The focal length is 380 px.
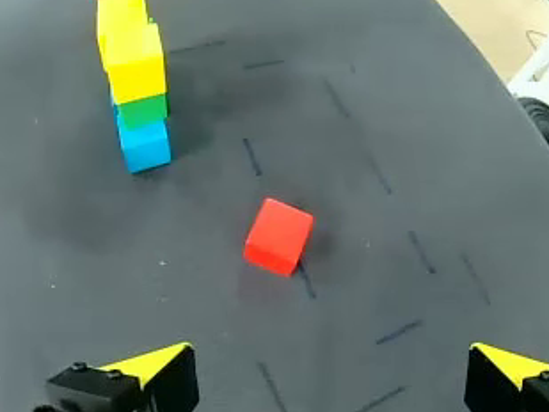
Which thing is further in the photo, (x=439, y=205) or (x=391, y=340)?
(x=439, y=205)

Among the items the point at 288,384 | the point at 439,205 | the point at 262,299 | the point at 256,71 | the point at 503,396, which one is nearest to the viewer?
the point at 503,396

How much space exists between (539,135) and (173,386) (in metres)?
0.40

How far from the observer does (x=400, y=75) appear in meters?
0.32

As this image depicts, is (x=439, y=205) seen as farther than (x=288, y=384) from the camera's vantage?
Yes

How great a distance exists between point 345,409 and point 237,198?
0.485 ft

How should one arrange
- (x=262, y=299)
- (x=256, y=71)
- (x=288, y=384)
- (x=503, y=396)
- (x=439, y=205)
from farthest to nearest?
1. (x=256, y=71)
2. (x=439, y=205)
3. (x=262, y=299)
4. (x=288, y=384)
5. (x=503, y=396)

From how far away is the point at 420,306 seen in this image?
0.23 m

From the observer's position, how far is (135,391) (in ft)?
0.24

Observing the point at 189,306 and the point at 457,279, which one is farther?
the point at 457,279

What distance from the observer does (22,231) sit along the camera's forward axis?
0.22m

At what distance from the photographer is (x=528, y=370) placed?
0.234 feet

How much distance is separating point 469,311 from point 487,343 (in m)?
0.03

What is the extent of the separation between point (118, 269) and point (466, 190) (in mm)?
260

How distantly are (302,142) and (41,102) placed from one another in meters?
0.22

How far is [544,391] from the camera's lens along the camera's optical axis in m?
0.06

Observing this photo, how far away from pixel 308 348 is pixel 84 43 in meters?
0.32

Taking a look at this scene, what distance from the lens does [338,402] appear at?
195 millimetres

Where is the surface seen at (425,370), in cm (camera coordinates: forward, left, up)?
(20.7, -9.2, -10.5)

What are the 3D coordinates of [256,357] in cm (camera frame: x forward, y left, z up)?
(20.3, 1.2, -8.6)

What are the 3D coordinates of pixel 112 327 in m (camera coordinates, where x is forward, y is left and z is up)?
(0.200, 0.098, -0.069)

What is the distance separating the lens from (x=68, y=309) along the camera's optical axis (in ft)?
0.66

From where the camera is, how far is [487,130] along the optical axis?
306 millimetres
